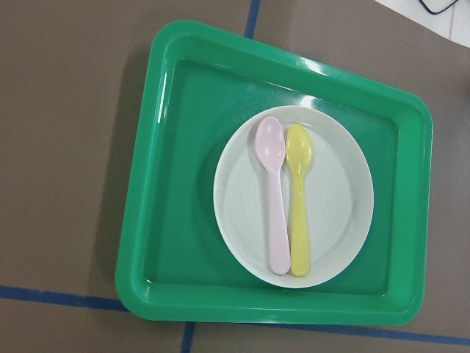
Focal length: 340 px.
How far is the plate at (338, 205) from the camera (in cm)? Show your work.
Actual size ≈ 18.7 cm
Edges: (293, 105), (293, 287)
Apparent size = 287 - 105 = 182 px
Distance from the camera = focal length · actual size / apparent size = 340 · 18.7 / 182 = 34.9 cm
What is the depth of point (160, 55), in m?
0.305
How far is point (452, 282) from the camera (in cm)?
43.7
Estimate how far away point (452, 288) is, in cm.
43.6
